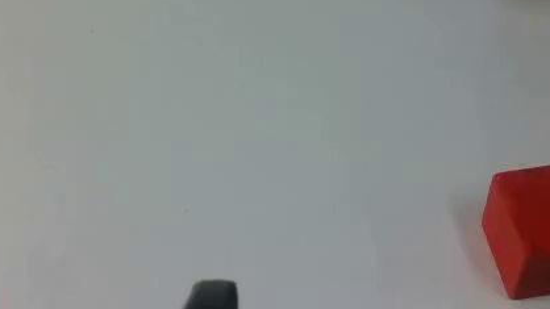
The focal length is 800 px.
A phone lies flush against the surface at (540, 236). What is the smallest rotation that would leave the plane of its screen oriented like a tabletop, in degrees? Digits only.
1
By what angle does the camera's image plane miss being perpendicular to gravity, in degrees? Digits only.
37
